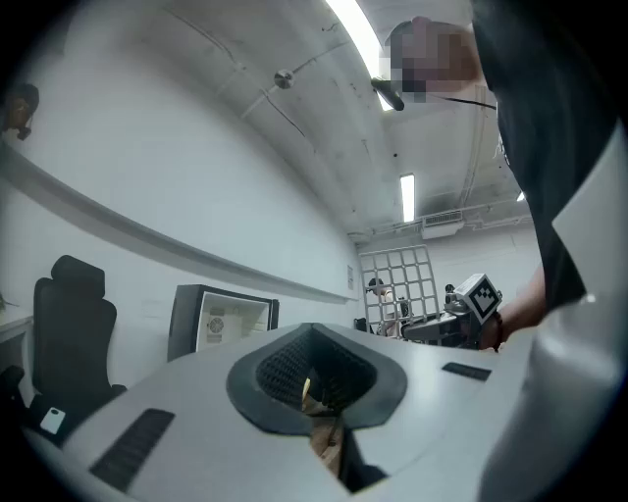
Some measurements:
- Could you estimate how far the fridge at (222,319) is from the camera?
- ~65.3 cm
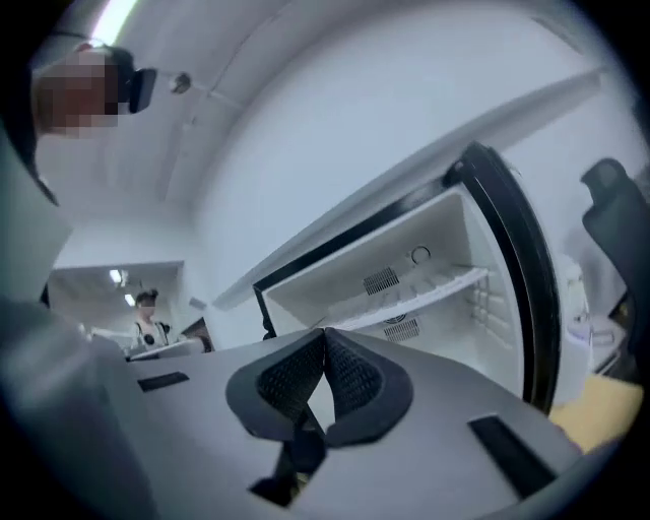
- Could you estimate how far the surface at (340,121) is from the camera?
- ~65.2 cm
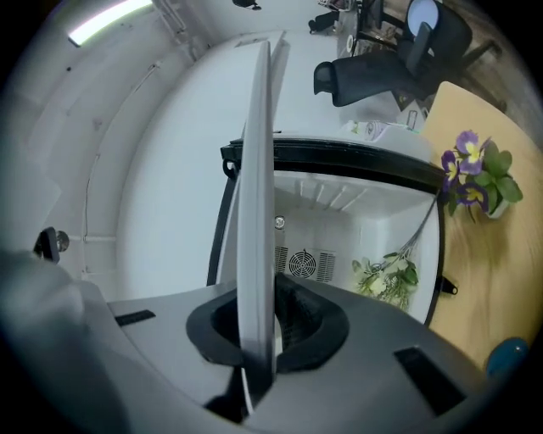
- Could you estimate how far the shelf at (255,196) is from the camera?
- ~7.6 cm
